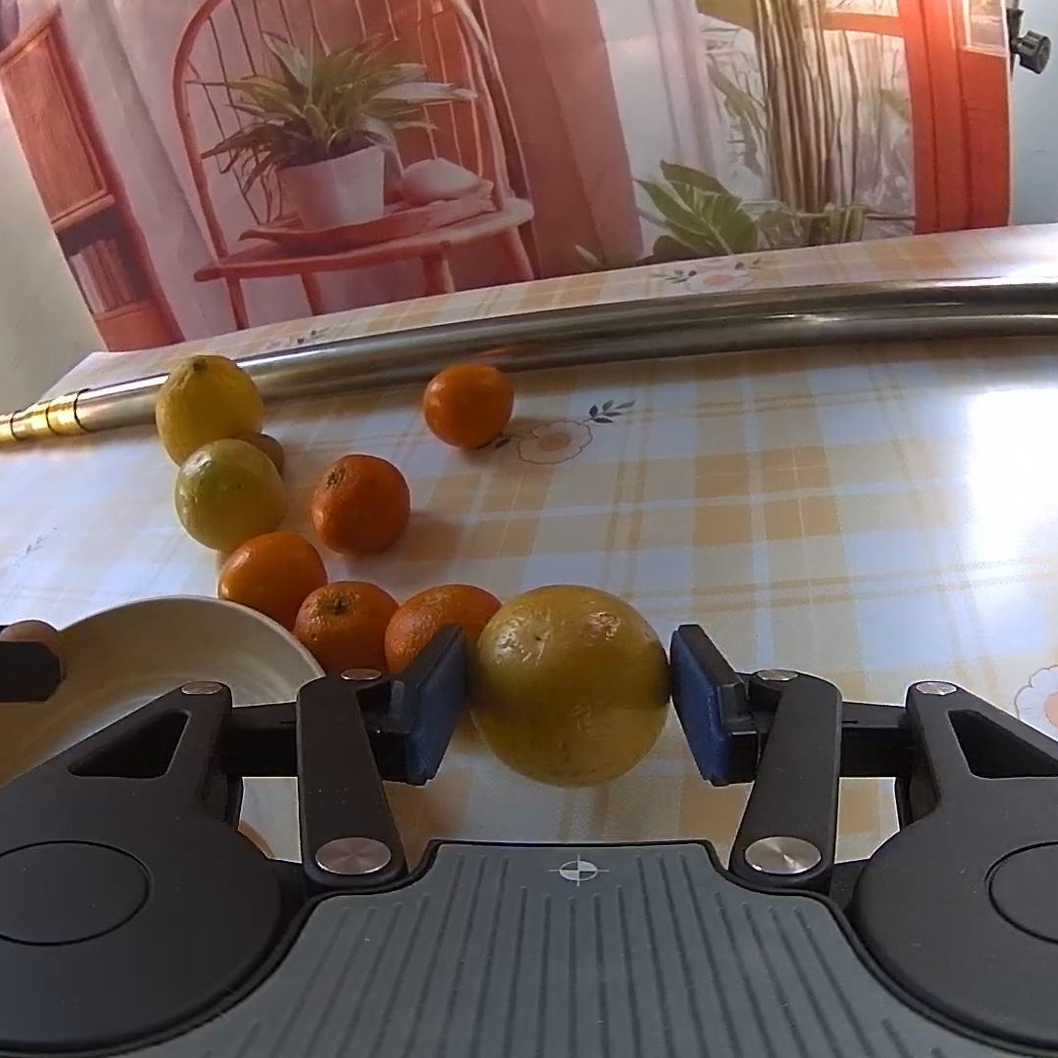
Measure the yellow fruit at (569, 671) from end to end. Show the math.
Physical span ≈ 3.7 cm
Edges: (569, 586), (569, 786)
Span in the image = 786 - 586 = 200 px
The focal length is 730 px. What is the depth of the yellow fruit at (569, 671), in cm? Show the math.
Depth = focal length * physical span / span in the image = 730 * 3.7 / 200 = 13.5 cm
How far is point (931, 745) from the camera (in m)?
0.07
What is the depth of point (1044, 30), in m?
0.62
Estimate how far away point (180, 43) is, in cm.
65.5
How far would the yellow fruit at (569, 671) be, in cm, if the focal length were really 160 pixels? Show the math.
Depth = focal length * physical span / span in the image = 160 * 3.7 / 200 = 3.0 cm
